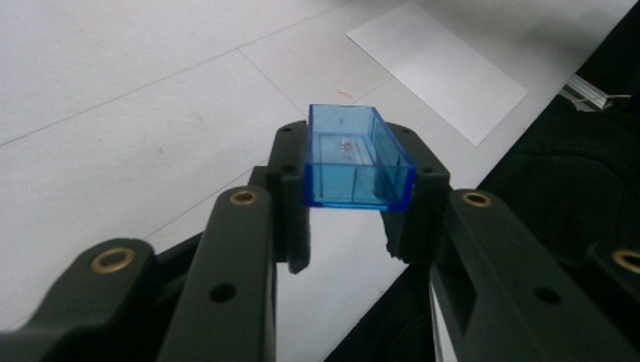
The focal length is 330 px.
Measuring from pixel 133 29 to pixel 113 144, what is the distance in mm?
104

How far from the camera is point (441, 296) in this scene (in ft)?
0.271

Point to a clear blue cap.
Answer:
[356,159]

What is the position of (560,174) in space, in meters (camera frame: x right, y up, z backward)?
(0.194, 0.006, -0.262)

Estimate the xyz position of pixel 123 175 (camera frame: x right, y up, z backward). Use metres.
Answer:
(-0.112, 0.003, -0.185)

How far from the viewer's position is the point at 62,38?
0.222 m

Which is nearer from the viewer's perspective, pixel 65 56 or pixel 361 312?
pixel 361 312

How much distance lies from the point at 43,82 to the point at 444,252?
0.820 feet

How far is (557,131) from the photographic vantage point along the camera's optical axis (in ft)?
1.007

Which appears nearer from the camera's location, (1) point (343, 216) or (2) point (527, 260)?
(2) point (527, 260)

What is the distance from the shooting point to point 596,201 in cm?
24.4

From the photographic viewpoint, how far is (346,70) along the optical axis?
0.269 metres

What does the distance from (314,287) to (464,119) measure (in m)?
0.188

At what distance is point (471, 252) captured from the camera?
67mm

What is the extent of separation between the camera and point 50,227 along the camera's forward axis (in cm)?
16.4

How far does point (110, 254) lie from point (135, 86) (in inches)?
7.53

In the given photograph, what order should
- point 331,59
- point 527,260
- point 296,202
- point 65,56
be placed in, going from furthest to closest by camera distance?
1. point 331,59
2. point 65,56
3. point 296,202
4. point 527,260

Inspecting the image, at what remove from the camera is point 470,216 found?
74 mm
